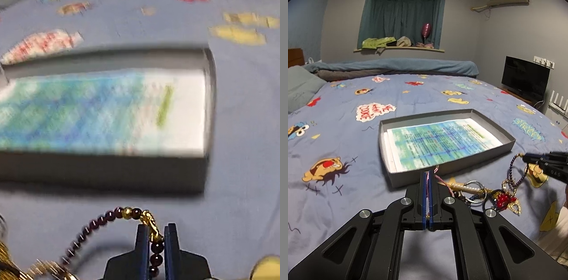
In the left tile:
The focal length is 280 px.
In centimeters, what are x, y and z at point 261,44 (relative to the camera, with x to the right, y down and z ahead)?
(18.6, -15.3, 38.6)

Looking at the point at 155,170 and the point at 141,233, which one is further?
the point at 155,170

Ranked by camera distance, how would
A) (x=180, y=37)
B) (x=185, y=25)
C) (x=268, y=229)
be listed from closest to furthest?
(x=268, y=229)
(x=180, y=37)
(x=185, y=25)

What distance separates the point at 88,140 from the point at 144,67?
0.437 feet

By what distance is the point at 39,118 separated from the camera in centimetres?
28.0

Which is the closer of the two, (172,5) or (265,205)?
(265,205)

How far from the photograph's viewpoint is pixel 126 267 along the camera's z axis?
85mm

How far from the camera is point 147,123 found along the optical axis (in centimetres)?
24.3

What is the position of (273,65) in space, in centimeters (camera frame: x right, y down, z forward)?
(17.3, -10.1, 32.3)

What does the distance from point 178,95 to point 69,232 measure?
0.565 feet

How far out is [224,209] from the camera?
0.158 m

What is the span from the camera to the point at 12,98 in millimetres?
331

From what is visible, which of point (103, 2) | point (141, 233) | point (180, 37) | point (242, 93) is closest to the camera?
point (141, 233)

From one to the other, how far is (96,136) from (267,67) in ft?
0.773

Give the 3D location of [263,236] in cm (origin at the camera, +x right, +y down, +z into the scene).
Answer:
(7.0, 5.4, 13.9)

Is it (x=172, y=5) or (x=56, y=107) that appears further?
(x=172, y=5)

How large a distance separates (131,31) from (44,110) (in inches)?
10.72

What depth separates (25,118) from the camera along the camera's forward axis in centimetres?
28.3

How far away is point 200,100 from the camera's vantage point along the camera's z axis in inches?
10.31

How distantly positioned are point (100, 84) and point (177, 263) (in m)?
0.266

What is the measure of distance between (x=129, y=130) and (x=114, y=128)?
15 mm

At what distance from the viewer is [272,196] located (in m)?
0.160

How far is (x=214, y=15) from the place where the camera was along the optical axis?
543 millimetres
